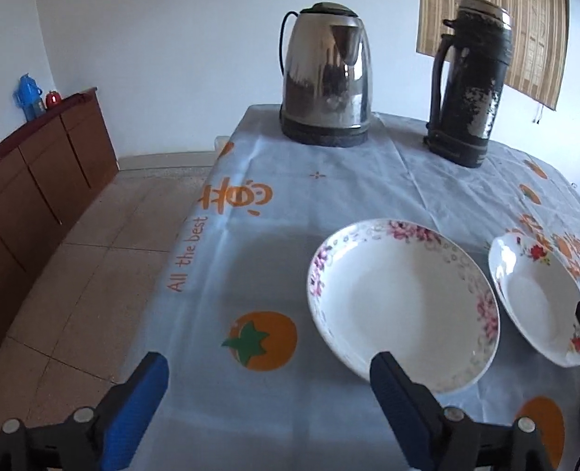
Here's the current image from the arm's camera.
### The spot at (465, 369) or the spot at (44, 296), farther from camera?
The spot at (44, 296).

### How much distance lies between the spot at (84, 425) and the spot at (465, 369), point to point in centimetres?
23.8 cm.

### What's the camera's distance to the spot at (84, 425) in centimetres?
5.1 cm.

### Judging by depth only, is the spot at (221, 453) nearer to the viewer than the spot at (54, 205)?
Yes.

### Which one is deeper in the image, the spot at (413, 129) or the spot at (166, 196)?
The spot at (166, 196).

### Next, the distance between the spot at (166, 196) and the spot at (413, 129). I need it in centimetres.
163.6 cm.

